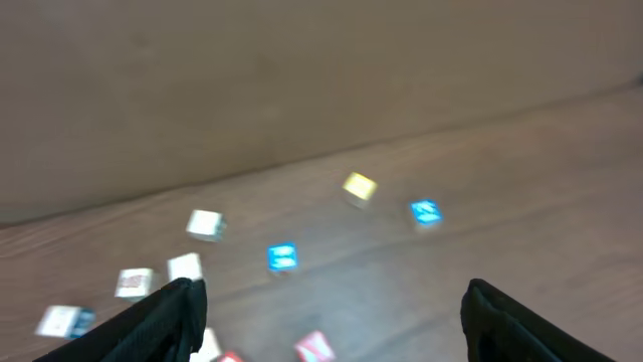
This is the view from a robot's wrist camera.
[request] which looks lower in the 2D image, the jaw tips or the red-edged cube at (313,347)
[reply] the red-edged cube at (313,347)
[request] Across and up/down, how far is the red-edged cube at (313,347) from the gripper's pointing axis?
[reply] left by 0.4 in, down by 9.1 in
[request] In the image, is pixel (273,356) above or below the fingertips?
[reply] below
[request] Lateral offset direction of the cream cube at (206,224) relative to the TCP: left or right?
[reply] left
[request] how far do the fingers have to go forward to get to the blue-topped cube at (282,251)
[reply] roughly 9.6 in
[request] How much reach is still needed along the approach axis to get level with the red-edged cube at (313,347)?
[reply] roughly 6.2 in
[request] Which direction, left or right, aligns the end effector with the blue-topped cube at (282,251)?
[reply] left
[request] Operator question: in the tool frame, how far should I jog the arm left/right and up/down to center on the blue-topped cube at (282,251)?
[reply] left by 1.9 in, down by 6.9 in
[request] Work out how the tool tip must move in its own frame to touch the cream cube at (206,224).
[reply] left by 5.7 in, down by 6.1 in, forward by 10.7 in
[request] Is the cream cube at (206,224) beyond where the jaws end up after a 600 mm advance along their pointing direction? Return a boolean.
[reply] false
